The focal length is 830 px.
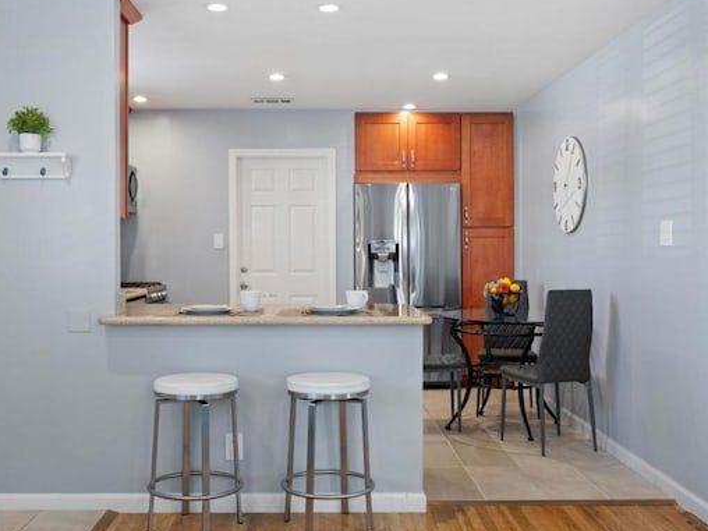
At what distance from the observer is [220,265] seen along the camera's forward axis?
683 cm

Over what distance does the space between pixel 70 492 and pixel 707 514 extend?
277 cm

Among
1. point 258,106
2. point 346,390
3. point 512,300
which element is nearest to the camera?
point 346,390

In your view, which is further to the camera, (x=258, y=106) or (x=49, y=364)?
(x=258, y=106)

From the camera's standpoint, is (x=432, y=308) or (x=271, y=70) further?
(x=432, y=308)

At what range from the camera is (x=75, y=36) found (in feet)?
12.1

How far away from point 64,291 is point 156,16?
4.85 ft

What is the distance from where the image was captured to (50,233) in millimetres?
3687

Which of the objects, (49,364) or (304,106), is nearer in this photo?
(49,364)

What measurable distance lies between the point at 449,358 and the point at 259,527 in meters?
2.06

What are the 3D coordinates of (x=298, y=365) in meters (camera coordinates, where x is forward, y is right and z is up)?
(3.70, -0.25, -0.45)

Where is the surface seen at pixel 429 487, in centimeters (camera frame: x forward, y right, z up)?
(408, 37, -108)

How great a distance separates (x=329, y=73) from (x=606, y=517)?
10.6 feet

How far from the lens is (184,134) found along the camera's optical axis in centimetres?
682

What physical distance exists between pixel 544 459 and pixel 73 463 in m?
2.49

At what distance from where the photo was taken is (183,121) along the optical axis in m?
6.82

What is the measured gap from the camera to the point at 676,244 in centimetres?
387

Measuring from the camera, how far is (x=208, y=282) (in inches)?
269

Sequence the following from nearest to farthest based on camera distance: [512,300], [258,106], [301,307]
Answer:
1. [301,307]
2. [512,300]
3. [258,106]

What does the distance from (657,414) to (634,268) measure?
0.76 metres

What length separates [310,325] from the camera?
3.68m

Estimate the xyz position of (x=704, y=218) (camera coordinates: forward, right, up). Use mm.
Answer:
(3597, 1500, 203)

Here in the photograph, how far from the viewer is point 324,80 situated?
570cm
